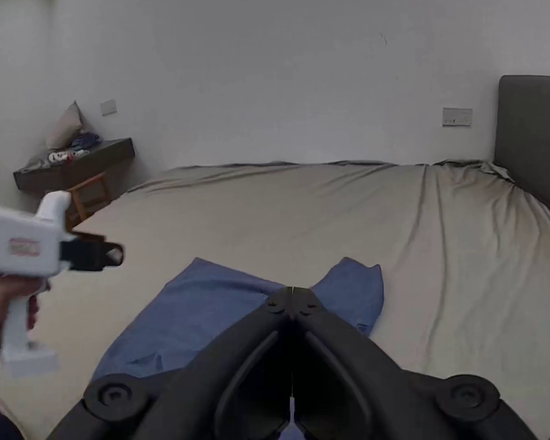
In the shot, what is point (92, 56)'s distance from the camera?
1.289 m

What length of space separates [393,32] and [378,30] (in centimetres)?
7.6

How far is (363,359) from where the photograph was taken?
0.214 ft

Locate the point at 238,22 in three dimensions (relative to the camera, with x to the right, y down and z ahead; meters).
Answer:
(-0.205, -0.998, 1.036)

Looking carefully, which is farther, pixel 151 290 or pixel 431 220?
pixel 431 220

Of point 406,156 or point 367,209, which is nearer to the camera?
point 367,209

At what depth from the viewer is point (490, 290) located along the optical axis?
0.422 m

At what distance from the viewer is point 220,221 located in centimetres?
86.7

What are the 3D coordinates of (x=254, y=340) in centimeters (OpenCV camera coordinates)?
(-0.7, 4.0, 8.0)

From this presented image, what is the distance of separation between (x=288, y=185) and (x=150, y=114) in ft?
3.426

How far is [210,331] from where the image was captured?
47.1 cm

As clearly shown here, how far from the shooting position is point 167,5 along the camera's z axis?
1.041m

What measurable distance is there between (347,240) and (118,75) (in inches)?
68.04

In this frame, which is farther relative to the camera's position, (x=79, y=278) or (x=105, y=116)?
(x=105, y=116)

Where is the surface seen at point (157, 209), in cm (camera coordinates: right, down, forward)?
(-49.4, -3.3, 100.8)

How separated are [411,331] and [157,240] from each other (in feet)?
2.466

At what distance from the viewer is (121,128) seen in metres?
1.518

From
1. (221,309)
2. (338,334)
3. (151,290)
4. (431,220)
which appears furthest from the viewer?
(431,220)

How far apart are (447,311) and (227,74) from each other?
137.0cm

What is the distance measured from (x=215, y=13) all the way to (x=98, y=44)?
97.9 centimetres

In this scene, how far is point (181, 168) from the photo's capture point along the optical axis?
4.958 ft

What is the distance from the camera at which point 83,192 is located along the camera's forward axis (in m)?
1.312

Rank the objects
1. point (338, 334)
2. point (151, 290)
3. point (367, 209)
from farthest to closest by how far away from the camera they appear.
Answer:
point (367, 209) → point (151, 290) → point (338, 334)
